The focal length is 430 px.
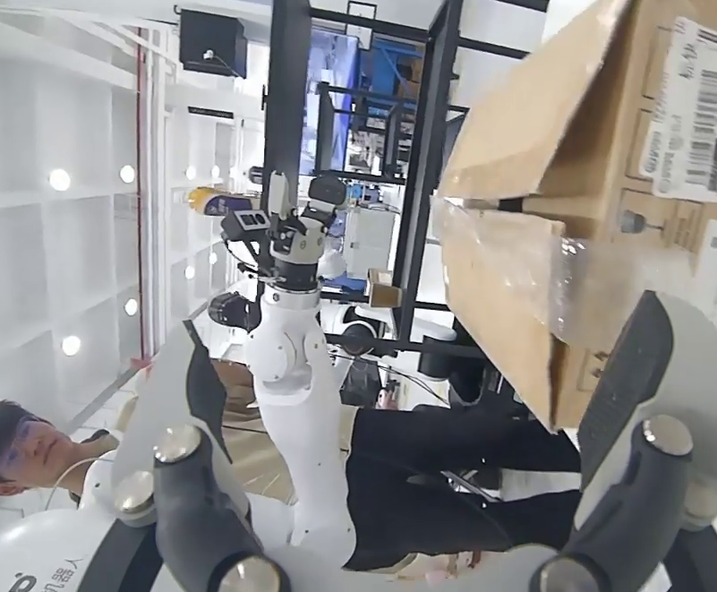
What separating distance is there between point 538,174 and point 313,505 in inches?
24.70

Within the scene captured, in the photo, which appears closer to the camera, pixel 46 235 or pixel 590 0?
pixel 590 0

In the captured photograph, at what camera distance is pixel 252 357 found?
609 mm

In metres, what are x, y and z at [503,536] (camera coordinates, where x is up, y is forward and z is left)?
(-0.493, 0.857, -0.288)

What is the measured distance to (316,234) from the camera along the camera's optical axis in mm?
574

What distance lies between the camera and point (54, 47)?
4466 mm

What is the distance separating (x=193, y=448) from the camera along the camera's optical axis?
8.3 cm

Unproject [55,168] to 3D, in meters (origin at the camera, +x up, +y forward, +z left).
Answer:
(1.277, 4.820, 3.094)

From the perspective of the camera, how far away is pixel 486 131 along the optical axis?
1.207 feet

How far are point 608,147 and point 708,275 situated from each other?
3.58 inches

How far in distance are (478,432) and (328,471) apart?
1.380ft

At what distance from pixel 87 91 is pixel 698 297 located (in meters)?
6.114

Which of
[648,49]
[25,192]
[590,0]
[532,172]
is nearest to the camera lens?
[648,49]

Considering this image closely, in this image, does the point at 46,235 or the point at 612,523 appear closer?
the point at 612,523

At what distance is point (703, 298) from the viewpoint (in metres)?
0.208

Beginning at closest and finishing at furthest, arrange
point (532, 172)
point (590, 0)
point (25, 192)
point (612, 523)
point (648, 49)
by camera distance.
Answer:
point (612, 523) → point (648, 49) → point (532, 172) → point (590, 0) → point (25, 192)

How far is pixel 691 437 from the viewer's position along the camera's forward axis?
67mm

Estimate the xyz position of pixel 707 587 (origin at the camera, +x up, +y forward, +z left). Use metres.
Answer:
(-0.047, 0.060, -0.055)

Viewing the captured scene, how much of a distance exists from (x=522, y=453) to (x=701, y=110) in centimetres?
92.6

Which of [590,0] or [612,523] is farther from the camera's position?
[590,0]

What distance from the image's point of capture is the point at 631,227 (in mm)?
201

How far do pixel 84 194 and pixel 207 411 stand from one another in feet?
19.159

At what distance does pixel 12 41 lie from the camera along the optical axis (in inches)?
160.94
